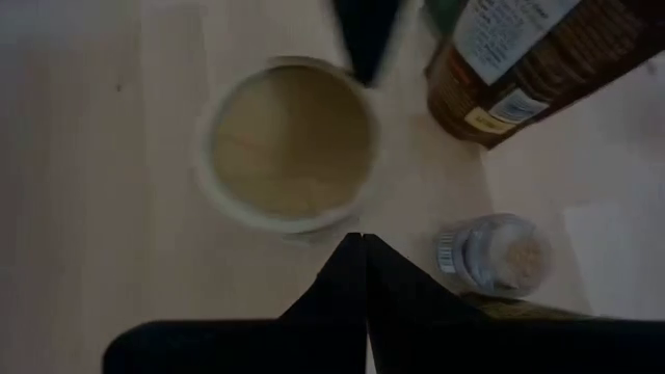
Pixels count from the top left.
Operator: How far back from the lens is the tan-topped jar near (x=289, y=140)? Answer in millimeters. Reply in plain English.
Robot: From where the picture was taken, the tan-topped jar near (x=289, y=140) is about 108 mm away.
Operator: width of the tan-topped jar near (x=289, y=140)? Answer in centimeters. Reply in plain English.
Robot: The physical width of the tan-topped jar near (x=289, y=140) comes out to 5 cm.
